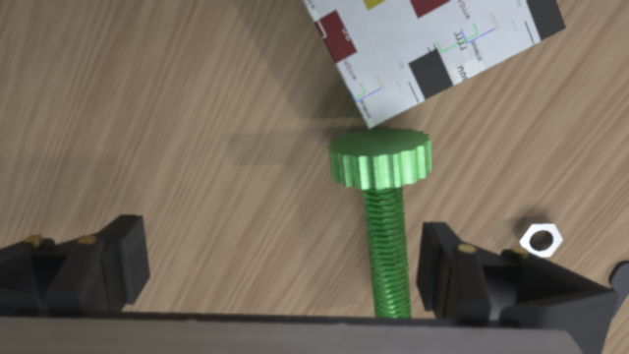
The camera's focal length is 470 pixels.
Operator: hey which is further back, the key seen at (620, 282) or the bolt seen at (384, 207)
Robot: Between the bolt seen at (384, 207) and the key seen at (620, 282), the one that lies farther from the camera is the key.
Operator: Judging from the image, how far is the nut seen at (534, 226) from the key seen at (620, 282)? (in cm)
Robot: The real-world distance between the nut seen at (534, 226) and the key seen at (620, 282) is approximately 6.8 cm.
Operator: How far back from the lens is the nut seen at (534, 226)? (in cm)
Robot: Looking through the camera, the nut seen at (534, 226) is about 24.6 cm away.
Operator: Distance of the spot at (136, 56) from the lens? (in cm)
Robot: The spot at (136, 56) appears at a camera distance of 23.5 cm.
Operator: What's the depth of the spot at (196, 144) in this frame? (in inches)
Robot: The range from the camera to the spot at (196, 144) is 9.8 in.
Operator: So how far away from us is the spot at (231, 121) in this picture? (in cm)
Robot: In this image, the depth of the spot at (231, 121) is roughly 24.4 cm.
